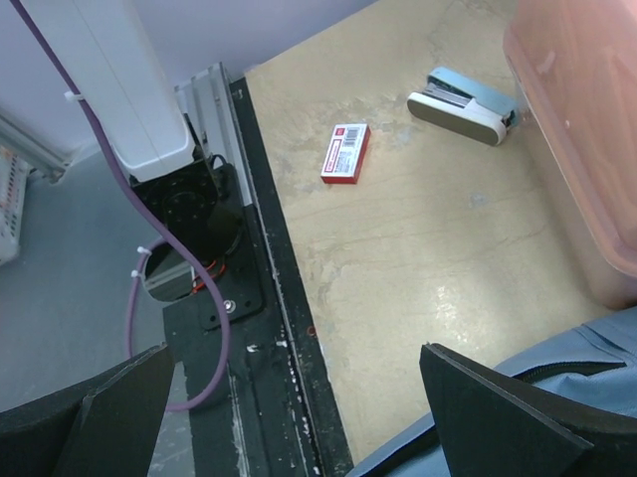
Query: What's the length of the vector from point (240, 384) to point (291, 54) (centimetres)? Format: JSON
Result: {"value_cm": 43.4}
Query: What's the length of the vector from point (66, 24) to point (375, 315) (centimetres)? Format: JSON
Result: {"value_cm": 31.1}
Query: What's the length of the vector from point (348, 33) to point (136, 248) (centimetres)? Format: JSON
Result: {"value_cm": 38.6}
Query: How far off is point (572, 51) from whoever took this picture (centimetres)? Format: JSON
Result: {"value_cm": 24.4}
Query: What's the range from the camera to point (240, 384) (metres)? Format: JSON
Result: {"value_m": 0.394}
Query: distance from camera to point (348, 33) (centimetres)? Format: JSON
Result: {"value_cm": 56.5}
